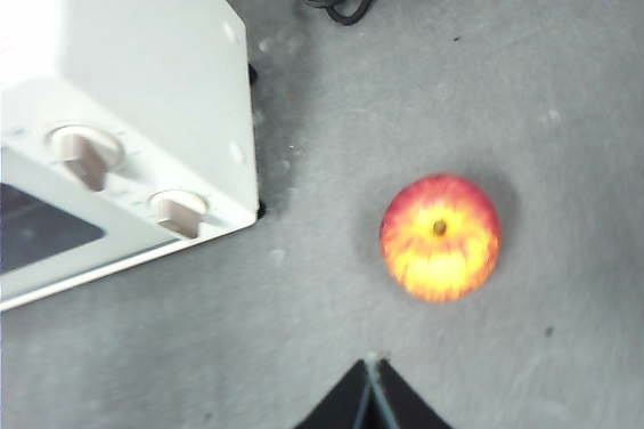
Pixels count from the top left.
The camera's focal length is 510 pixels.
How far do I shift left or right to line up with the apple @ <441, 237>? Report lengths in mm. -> I'd say 40 millimetres to the right.
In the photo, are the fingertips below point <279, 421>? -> No.
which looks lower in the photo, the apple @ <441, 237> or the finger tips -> The finger tips are lower in the photo.
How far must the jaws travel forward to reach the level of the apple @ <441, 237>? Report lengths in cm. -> Close to 16.8 centimetres.
